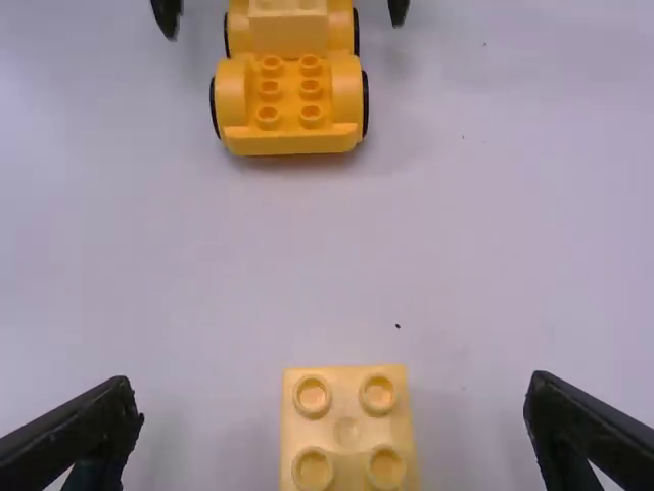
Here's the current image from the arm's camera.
In gripper coordinates, the offset from the fingertips to the block at (x=347, y=435) is 4 mm right, 7 mm down and 5 mm back.
